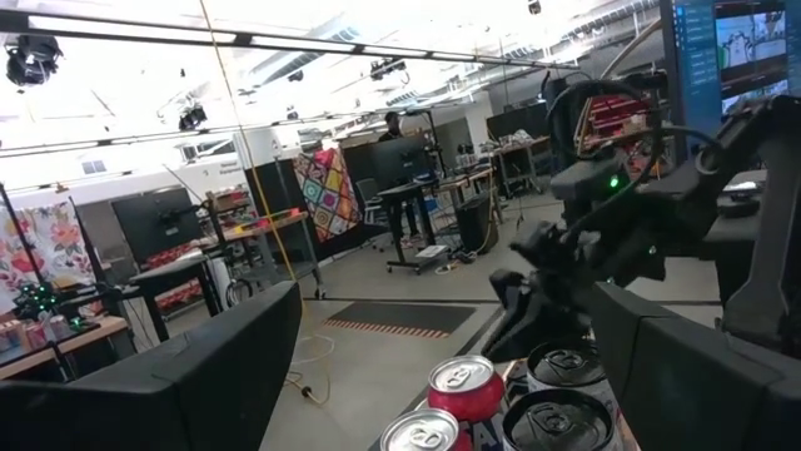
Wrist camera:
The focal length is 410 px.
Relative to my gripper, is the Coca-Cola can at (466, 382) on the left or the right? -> right
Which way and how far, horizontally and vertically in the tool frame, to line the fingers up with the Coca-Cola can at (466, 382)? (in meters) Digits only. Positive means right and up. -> 0.038, -0.166
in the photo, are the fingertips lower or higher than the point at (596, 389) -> higher
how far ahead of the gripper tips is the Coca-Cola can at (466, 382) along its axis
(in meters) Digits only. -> 0.161
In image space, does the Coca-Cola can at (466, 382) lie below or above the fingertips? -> below
